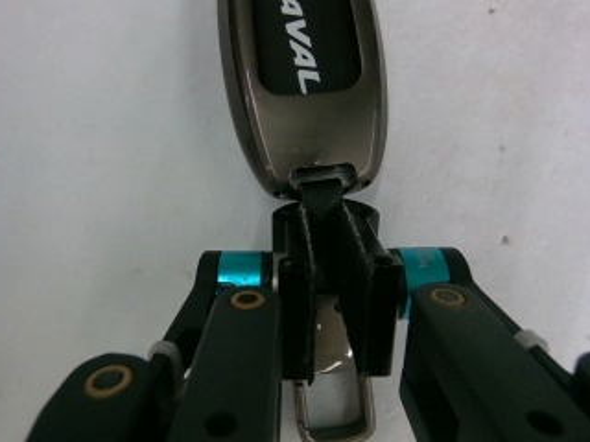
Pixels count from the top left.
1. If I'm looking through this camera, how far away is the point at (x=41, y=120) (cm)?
11.3 centimetres
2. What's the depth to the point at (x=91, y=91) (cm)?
11.4 centimetres
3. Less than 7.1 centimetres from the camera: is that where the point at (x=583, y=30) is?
nope
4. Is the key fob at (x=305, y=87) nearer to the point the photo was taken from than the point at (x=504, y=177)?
yep
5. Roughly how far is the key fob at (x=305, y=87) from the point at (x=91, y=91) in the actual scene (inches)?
2.6 inches
